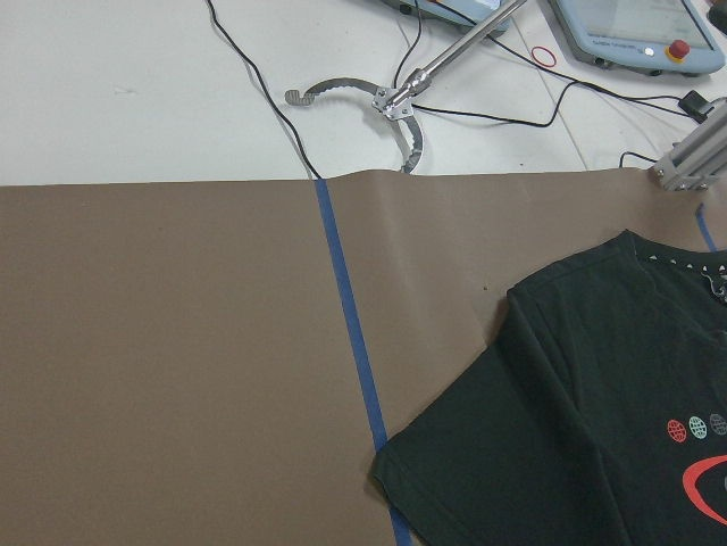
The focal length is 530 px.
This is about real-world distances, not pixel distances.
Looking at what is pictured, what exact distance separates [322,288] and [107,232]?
157 mm

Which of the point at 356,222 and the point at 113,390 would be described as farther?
the point at 356,222

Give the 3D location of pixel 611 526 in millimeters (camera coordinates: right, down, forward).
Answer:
(173, 174, 368)

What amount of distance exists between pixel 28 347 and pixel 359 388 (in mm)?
213

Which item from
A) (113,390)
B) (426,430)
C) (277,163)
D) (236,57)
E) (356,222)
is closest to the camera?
(113,390)

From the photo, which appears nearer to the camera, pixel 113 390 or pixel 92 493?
pixel 92 493

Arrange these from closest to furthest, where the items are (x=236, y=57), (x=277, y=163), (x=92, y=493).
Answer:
(x=92, y=493), (x=277, y=163), (x=236, y=57)

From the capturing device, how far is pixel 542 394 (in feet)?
1.305

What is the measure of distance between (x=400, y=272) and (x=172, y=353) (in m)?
0.181

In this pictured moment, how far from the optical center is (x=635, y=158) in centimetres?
73.9

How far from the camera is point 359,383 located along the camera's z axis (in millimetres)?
373

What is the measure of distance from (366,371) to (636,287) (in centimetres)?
27.1

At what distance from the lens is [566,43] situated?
2.715 ft

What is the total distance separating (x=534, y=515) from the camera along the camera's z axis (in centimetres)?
36.1

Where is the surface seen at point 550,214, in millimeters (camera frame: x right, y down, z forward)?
(176, -58, 498)

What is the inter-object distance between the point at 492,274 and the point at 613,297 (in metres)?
0.116

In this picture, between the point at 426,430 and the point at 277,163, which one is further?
the point at 277,163

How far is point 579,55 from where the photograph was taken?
80.9 cm

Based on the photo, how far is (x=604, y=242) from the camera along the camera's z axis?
496mm

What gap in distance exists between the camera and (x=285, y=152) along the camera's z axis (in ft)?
1.911

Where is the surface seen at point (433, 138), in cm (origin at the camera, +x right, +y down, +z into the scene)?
(8.6, -17.1, 65.7)

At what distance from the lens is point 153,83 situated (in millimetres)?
580

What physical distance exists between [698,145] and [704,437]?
0.275m
